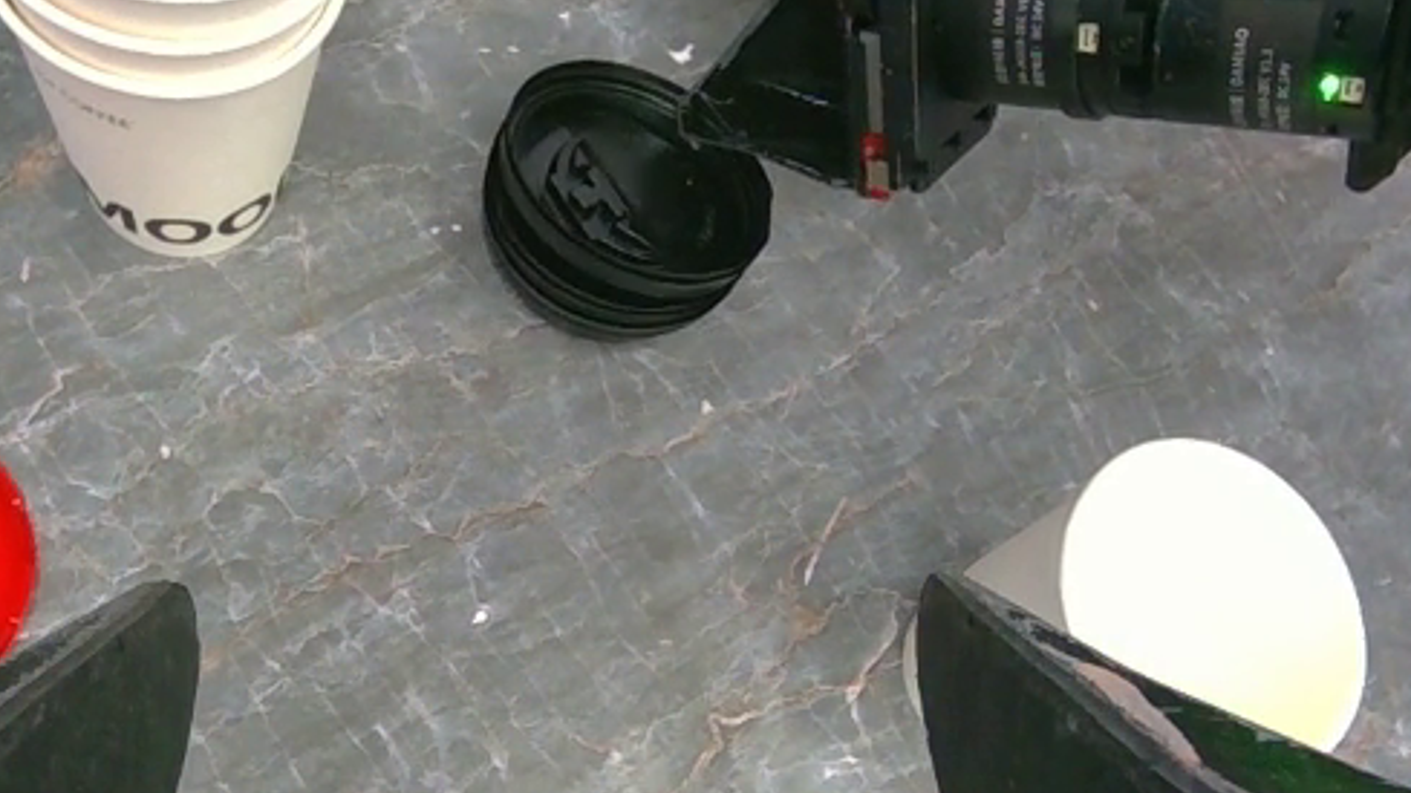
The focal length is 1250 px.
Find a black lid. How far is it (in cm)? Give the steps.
Pixel: (627, 211)
Edge pixels: (508, 119), (726, 293)
Span in pixels = √((726 − 508)² + (293 − 119)²) = 279 px
True span ≈ 8.9 cm
Distance from the camera = focal length × true span / span in pixels = 1250 × 8.9 / 279 = 39.9 cm
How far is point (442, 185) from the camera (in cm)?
42.6
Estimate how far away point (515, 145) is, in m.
0.39
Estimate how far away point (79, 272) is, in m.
0.39
